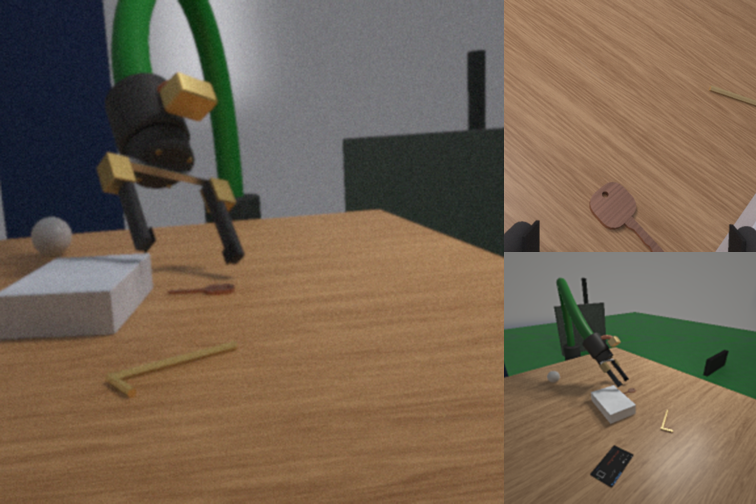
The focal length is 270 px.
Q1. How far ahead of the fingertips is the key at (618, 212), measured along the gripper's pointing direction, in centimetres?
A1. 3 centimetres

Q2. What is the depth value of the hex key at (752, 101), in centimetres?
A2. 26 centimetres

Q3. Sideways, where's the hex key at (752, 101) compared to the fingertips, in centimetres?
A3. 11 centimetres right

